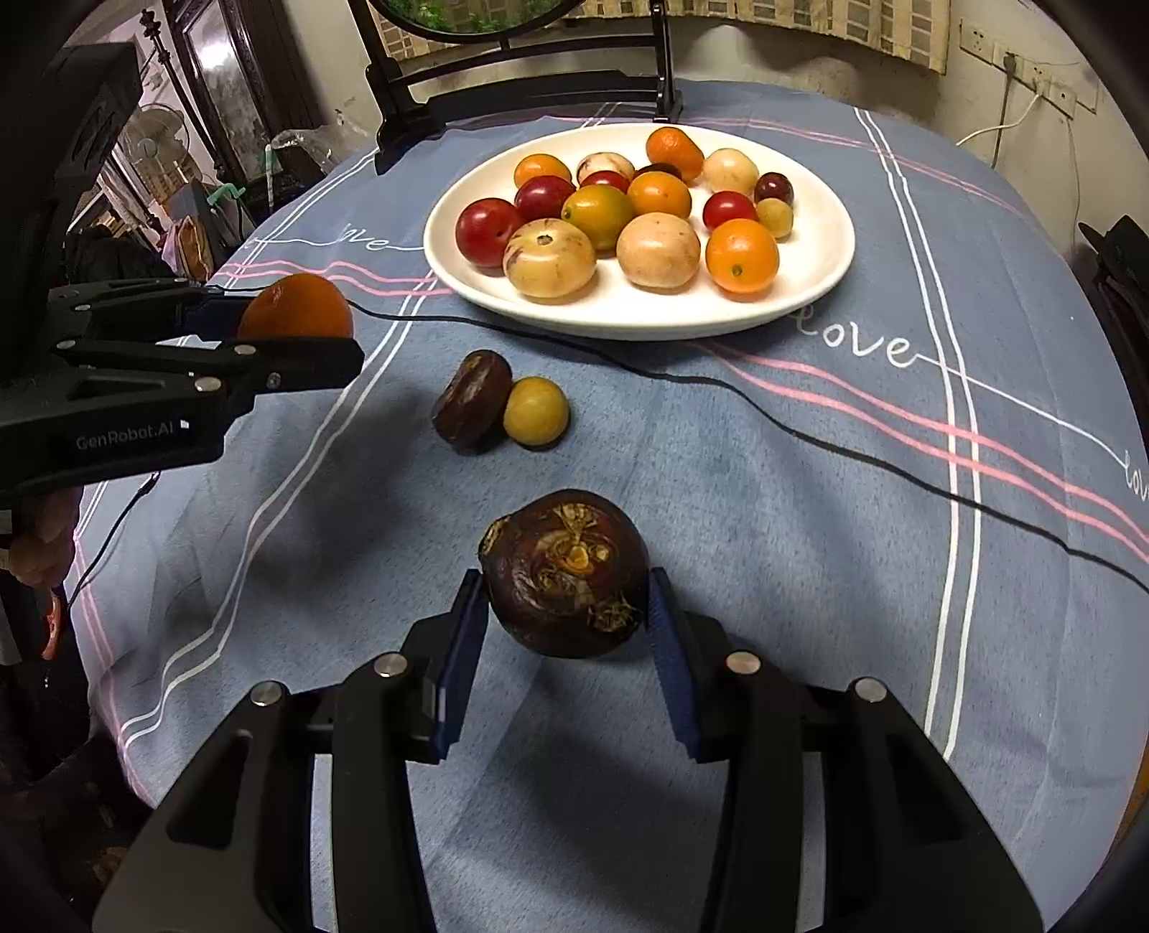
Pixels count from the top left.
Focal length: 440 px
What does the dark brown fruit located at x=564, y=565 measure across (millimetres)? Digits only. 43
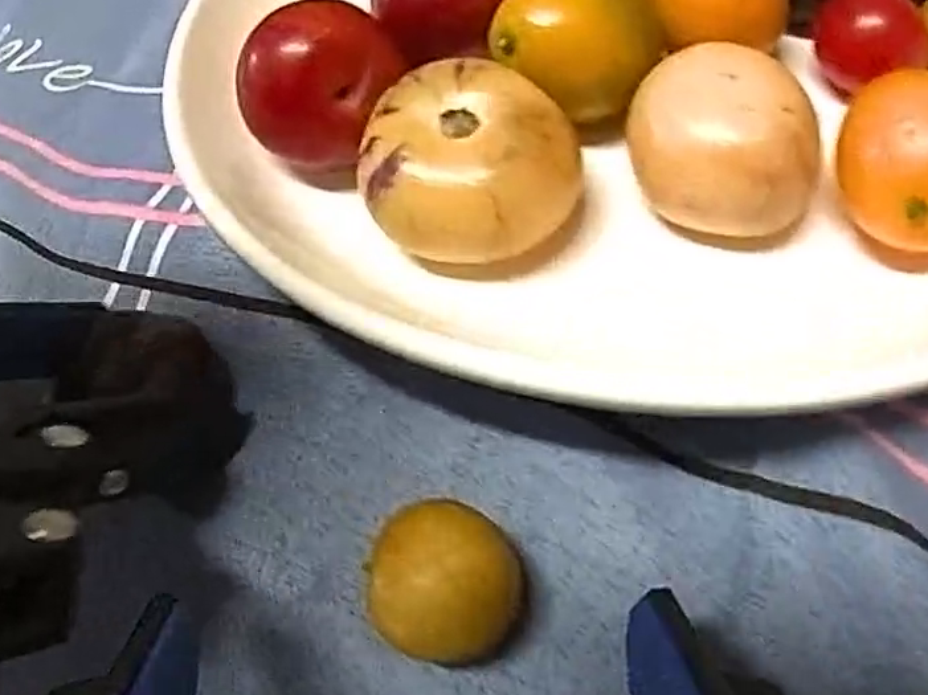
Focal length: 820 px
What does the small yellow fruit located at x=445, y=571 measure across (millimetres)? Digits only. 26
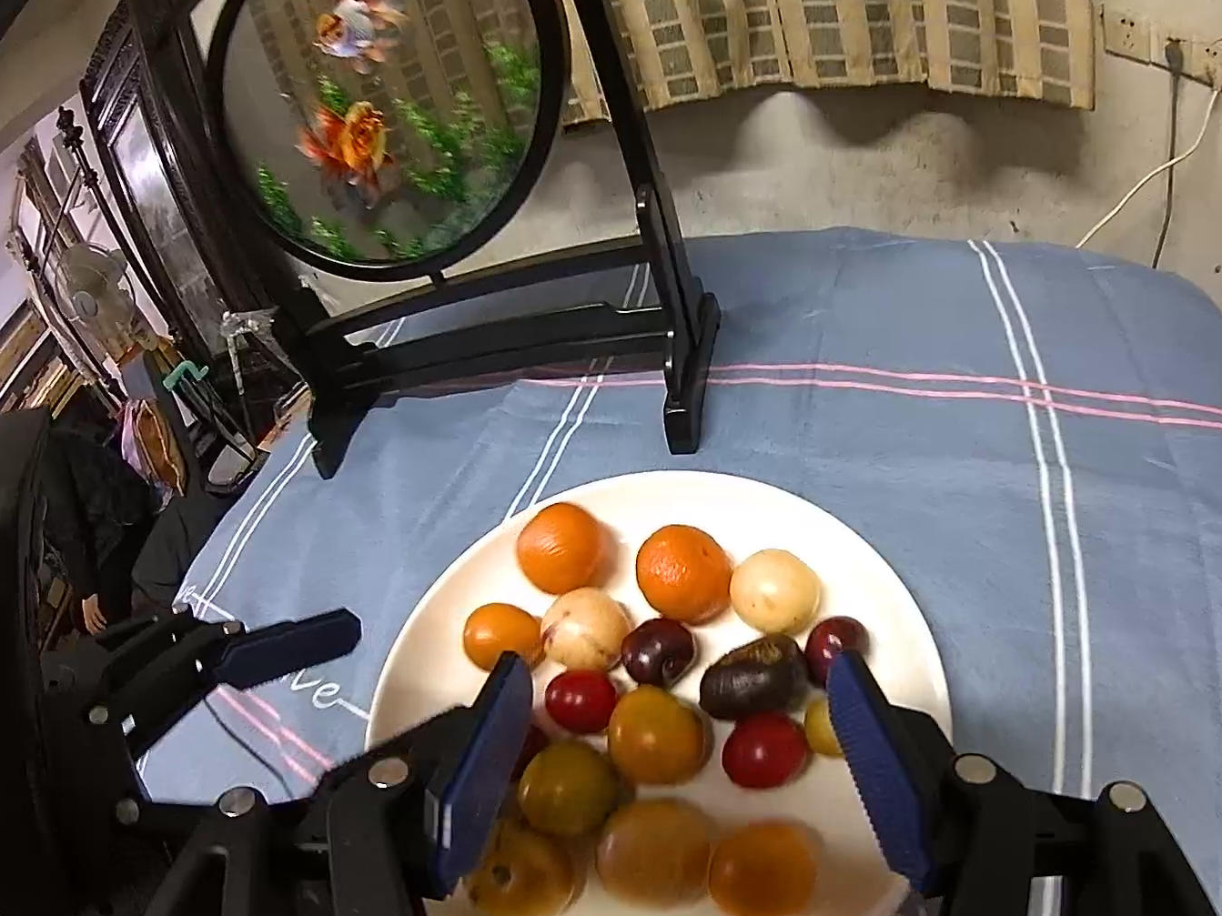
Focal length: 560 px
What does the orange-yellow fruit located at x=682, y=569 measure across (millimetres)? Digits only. 41
